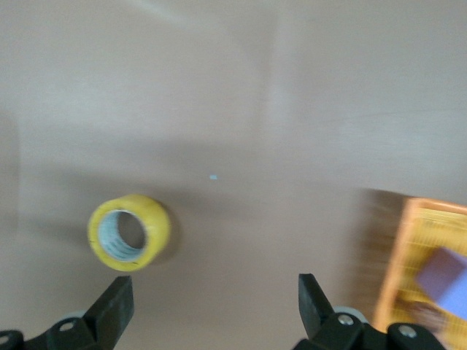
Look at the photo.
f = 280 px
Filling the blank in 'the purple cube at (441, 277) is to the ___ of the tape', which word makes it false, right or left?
Left.
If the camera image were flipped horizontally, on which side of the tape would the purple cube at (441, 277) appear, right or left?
Left.
